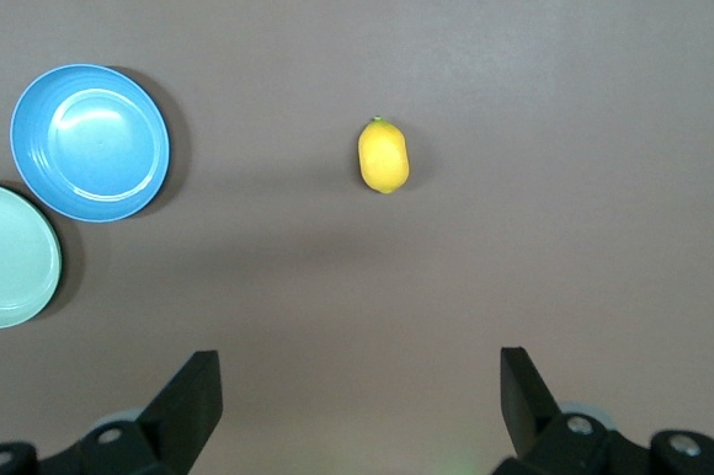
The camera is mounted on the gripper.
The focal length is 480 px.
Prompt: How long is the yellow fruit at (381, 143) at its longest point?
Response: 9.2 cm

